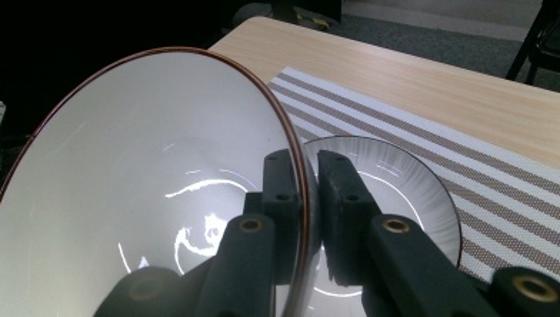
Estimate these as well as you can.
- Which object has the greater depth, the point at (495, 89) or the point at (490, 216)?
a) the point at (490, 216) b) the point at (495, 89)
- b
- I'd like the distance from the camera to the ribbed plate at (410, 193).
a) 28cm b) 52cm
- a
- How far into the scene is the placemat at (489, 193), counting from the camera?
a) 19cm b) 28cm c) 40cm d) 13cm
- b
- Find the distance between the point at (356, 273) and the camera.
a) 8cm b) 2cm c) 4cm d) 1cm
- a
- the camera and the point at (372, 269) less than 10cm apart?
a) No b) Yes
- b
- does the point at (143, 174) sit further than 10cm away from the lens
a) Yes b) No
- a
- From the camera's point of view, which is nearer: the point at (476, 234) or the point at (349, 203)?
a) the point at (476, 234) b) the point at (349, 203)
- b
